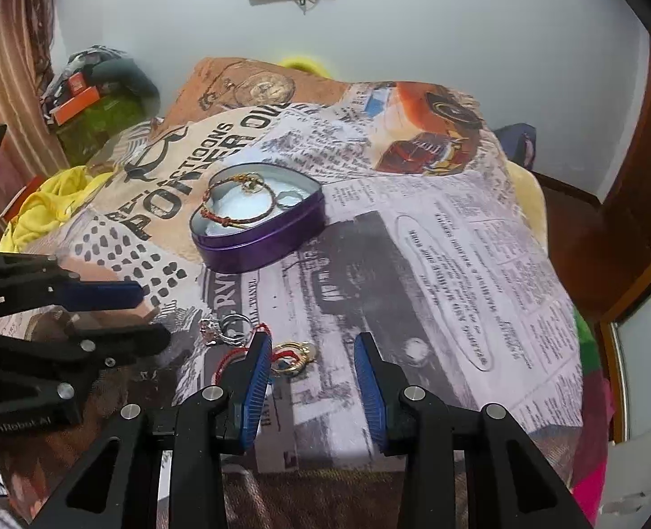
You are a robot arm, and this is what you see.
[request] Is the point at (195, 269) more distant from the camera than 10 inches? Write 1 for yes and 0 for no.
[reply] 0
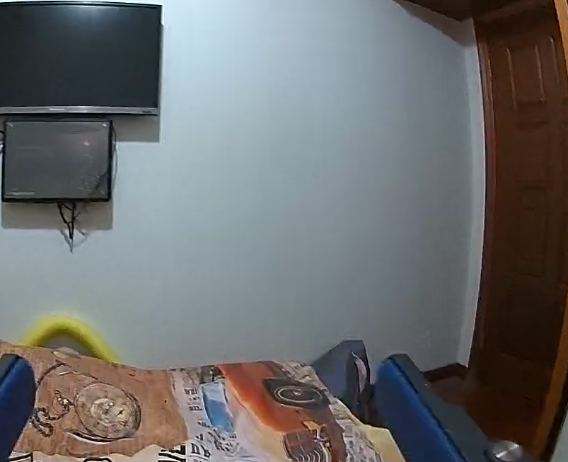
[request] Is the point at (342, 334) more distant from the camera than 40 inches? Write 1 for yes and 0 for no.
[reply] 1
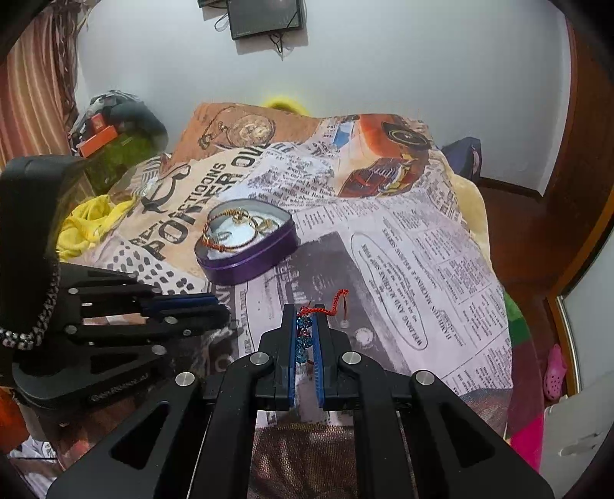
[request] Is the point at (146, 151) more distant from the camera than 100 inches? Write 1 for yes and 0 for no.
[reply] 0
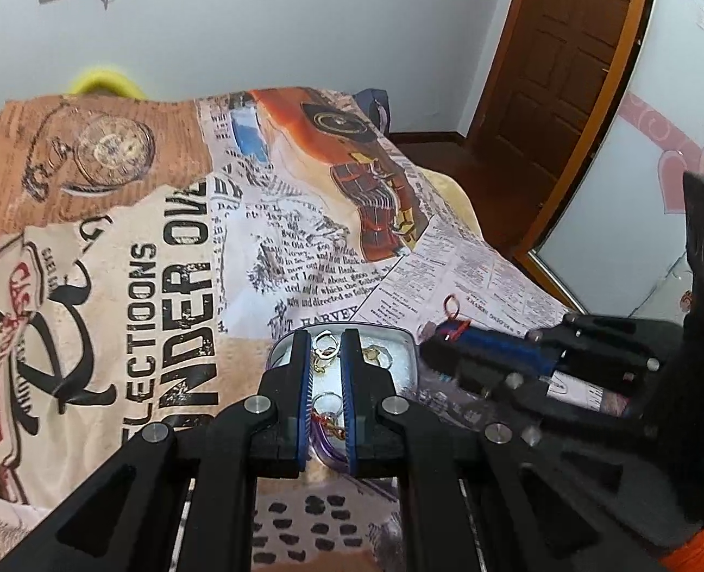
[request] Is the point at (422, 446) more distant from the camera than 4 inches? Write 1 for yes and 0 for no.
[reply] 0
